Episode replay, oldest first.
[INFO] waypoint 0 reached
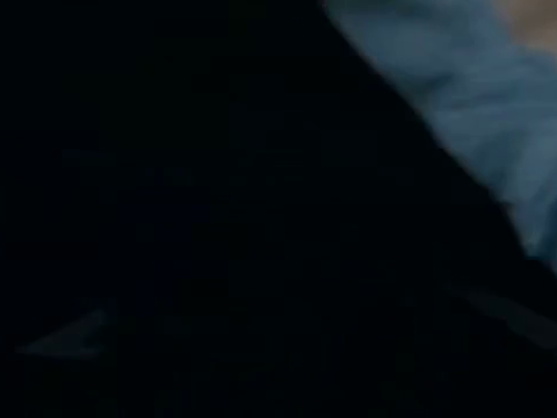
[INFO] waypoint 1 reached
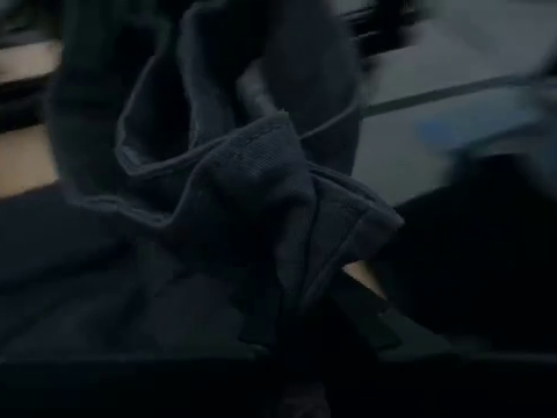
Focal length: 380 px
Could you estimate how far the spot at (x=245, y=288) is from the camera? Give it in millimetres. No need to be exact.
83 mm
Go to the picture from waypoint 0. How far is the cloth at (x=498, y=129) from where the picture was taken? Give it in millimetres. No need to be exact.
157 mm
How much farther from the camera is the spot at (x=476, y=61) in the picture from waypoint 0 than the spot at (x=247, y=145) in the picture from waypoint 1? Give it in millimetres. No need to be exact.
62 mm
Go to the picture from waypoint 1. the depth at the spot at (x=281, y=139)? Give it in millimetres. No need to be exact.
90 mm
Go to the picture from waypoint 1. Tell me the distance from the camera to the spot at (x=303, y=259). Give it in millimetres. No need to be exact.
90 mm
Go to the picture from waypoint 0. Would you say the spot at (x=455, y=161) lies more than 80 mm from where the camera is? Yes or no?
Yes
